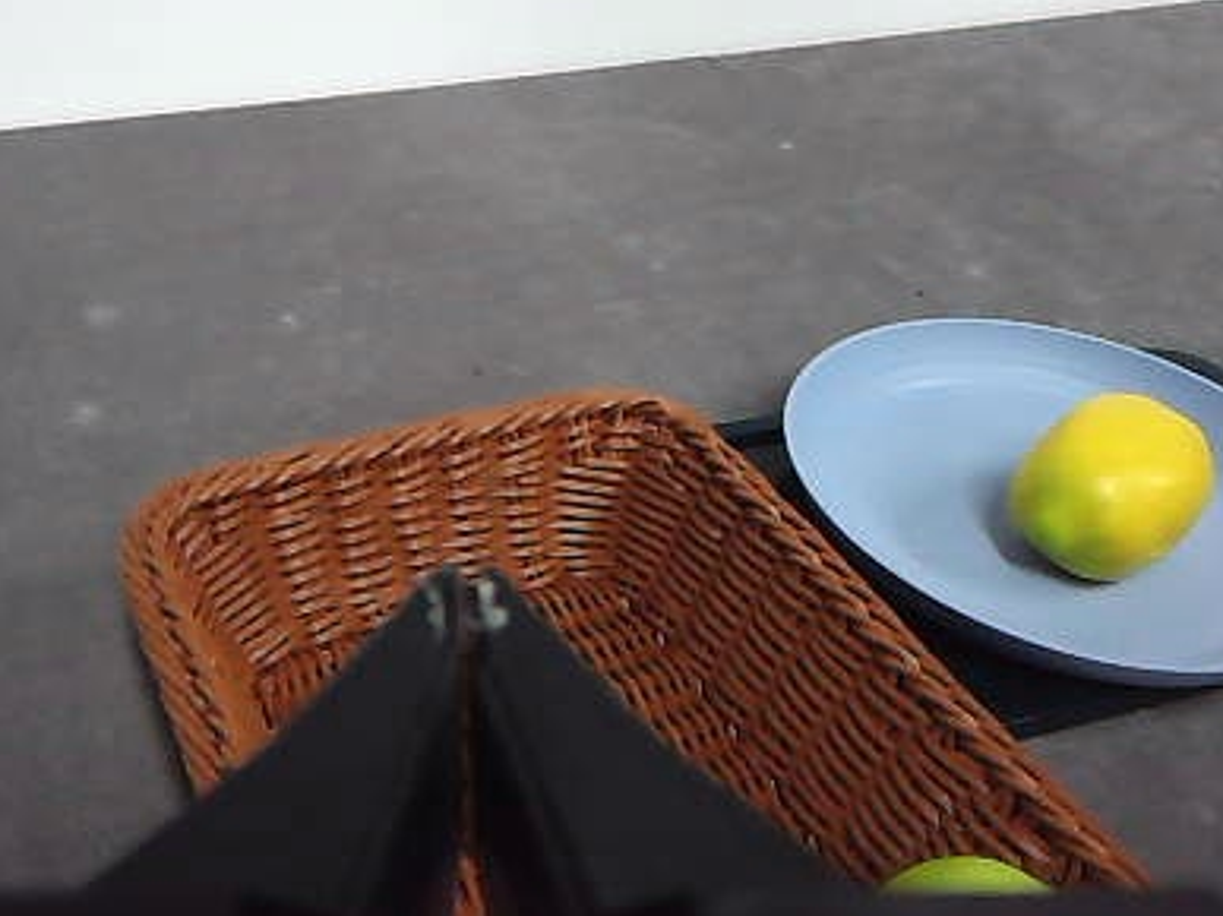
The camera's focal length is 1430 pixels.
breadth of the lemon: 6.7 centimeters.
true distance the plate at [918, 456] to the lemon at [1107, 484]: 8.9 centimeters.
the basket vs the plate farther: The plate.
